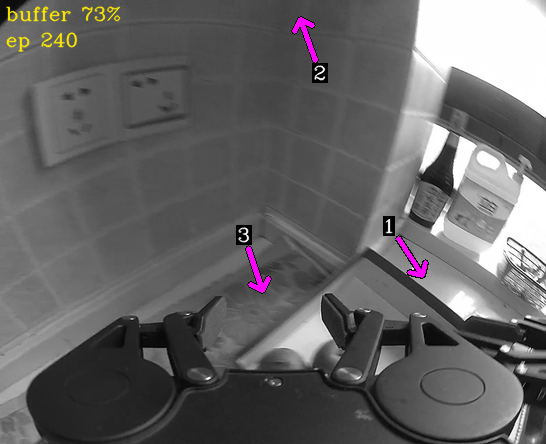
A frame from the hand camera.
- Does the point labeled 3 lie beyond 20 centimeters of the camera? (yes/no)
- Yes
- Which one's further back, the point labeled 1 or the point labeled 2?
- The point labeled 1
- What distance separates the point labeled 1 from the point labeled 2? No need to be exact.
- Around 50 centimeters
